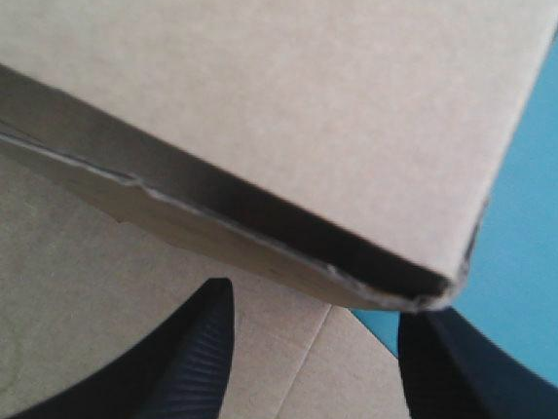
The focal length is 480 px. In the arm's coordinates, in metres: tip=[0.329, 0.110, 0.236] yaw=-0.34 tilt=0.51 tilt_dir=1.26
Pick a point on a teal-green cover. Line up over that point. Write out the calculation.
Teal-green cover: pixel (555, 220)
Spot straight below the gripper: (315, 285)
Gap right in the image ≈ 0.135 m
Gap up in the image ≈ 0.039 m
Image right, in the arm's axes = (cos(yaw), sin(yaw)) = (cos(-0.34), sin(-0.34)) = (0.943, -0.333)
Image up, in the arm's axes = (-sin(yaw), cos(yaw)) = (0.333, 0.943)
Move = gap right · image right + gap up · image up = 0.135 · (0.943, -0.333) + 0.039 · (0.333, 0.943) = (0.140, -0.008) m
Target = tip + move = (0.329, 0.110) + (0.140, -0.008) = (0.469, 0.102) m
Length of the move = √(0.140² + (-0.008)²) = 0.140 m
Lined up already (within 0.02 m)? 0.140 ≥ 0.02, so no
